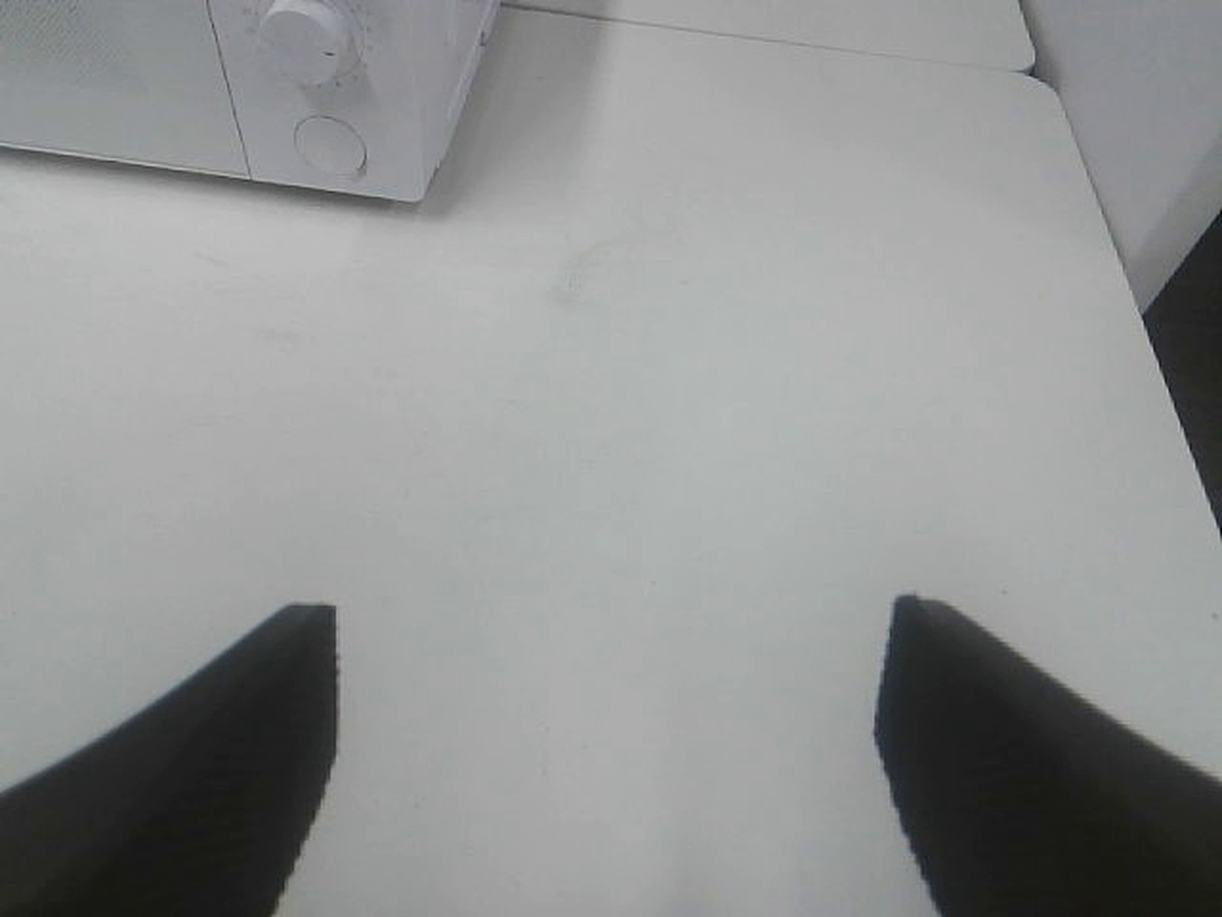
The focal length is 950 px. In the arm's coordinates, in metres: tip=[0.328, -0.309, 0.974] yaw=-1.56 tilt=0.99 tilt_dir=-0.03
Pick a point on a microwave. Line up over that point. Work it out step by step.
Microwave: pixel (289, 98)
Where the gripper would land: below the image
Offset right in the image ≈ -0.137 m
Offset up in the image ≈ 0.359 m
Image right, in the arm's axes = (cos(yaw), sin(yaw)) = (cos(-1.56), sin(-1.56)) = (0.011, -1.000)
Image up, in the arm's axes = (-sin(yaw), cos(yaw)) = (1.000, 0.011)
Move = offset right * image right + offset up * image up = -0.137 * (0.011, -1.000) + 0.359 * (1.000, 0.011) = (0.357, 0.141) m
Target = tip + move = (0.328, -0.309) + (0.357, 0.141) = (0.685, -0.168) m
Distance to move = sqrt(0.357^2 + 0.141^2) = 0.384 m
Lined up before the move (within 0.02 m)? 0.384 >= 0.02, so no
